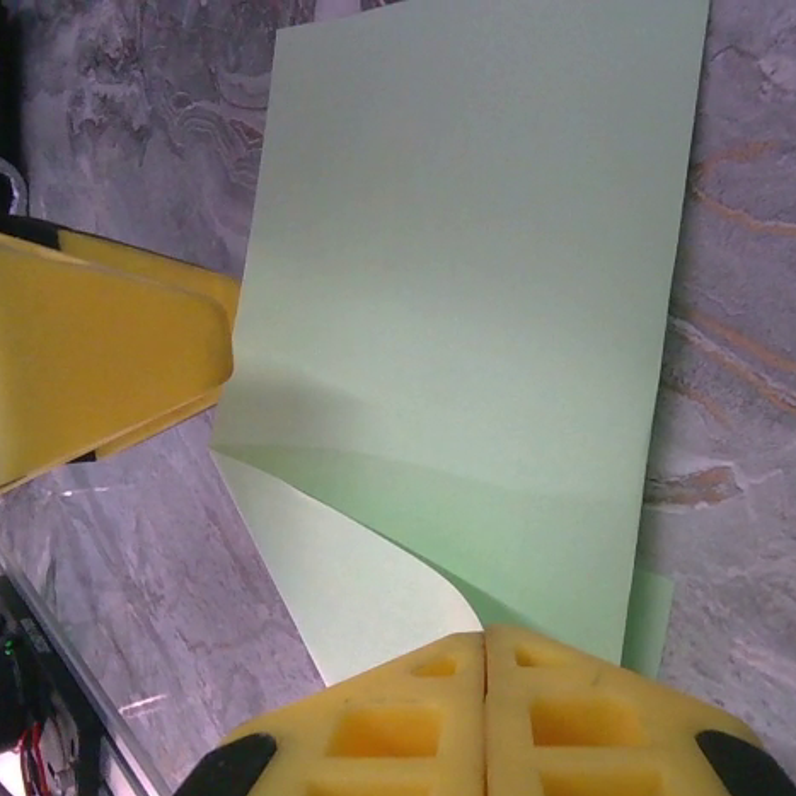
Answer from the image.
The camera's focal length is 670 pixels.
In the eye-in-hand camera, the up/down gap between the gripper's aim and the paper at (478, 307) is 33 mm up.
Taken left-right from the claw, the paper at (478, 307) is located 1 mm to the left.
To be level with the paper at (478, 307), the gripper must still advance 62 mm.
